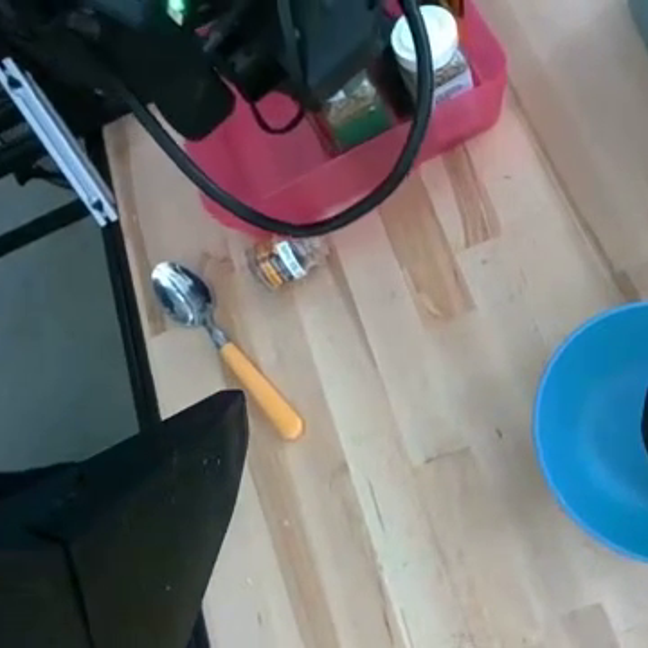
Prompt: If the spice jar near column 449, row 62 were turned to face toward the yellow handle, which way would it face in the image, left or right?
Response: left

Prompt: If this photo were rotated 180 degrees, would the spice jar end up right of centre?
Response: no

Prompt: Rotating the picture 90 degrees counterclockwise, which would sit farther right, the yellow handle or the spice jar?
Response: the yellow handle

